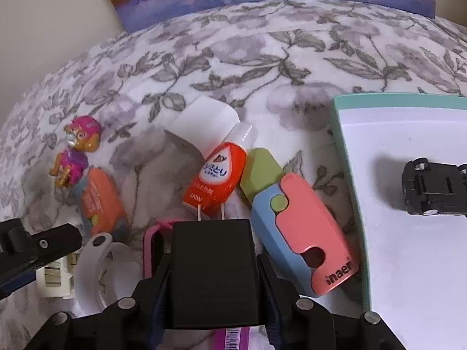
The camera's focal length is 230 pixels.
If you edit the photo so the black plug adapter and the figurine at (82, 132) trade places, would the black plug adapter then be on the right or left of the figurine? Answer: Left
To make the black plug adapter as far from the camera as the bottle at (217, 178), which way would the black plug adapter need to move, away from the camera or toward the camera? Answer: Away from the camera
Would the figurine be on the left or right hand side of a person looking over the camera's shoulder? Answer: Left
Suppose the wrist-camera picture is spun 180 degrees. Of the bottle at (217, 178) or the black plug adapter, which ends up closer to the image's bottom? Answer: The bottle
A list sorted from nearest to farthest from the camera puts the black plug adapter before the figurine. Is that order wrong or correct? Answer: Correct
